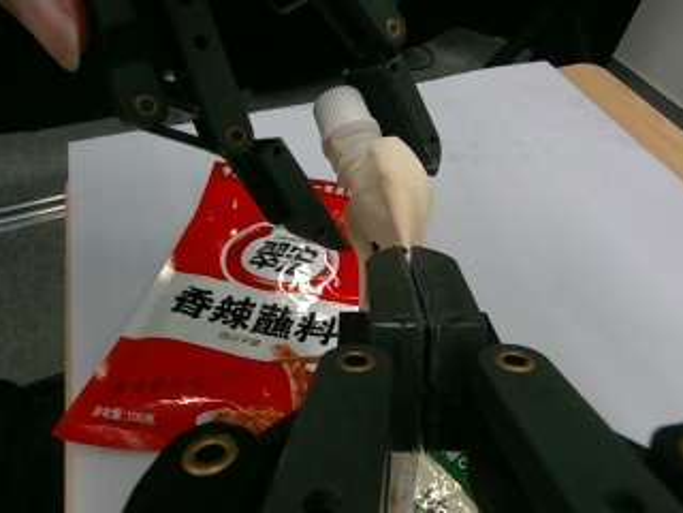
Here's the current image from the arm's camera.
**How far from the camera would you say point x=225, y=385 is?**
Roughly 260 millimeters.

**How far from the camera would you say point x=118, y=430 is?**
Roughly 255 millimeters.

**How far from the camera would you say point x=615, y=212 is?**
Roughly 369 millimeters.

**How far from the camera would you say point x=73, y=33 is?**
Roughly 112 millimeters.

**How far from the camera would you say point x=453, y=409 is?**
Roughly 77 millimeters.

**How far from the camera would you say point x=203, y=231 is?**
Roughly 357 millimeters.

